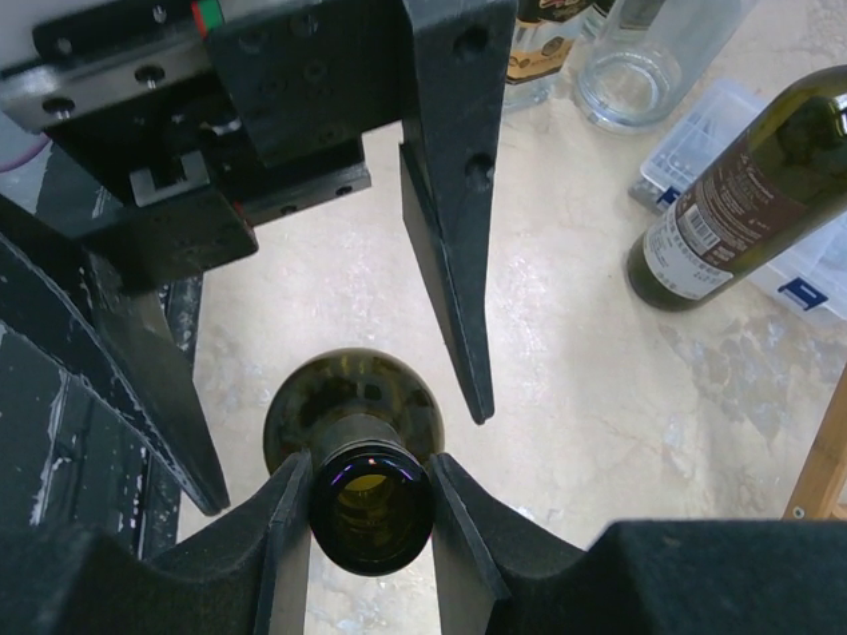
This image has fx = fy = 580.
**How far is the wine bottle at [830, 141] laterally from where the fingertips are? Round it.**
0.24 m right, approximately.

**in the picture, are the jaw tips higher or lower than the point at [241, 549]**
The jaw tips are higher in the picture.

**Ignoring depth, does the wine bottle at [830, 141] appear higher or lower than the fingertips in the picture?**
The wine bottle at [830, 141] is higher in the picture.

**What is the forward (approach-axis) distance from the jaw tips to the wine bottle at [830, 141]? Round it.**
0.19 m more.

